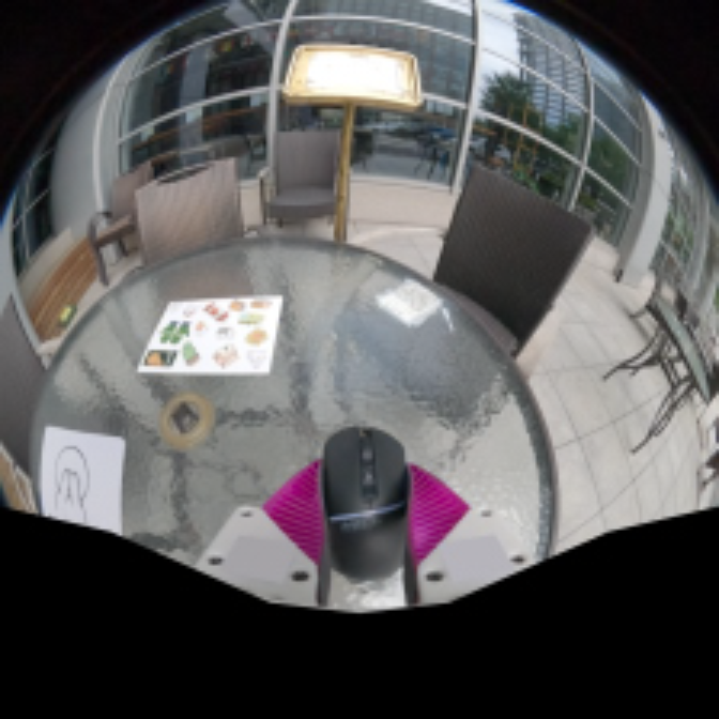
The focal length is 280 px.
Euclidean the surface at (x=463, y=129)–the surface at (x=412, y=187)	85.3cm
Euclidean the surface at (x=544, y=274)–the surface at (x=146, y=450)	109.4cm
Euclidean the surface at (x=171, y=223)–the surface at (x=357, y=210)	192.0cm
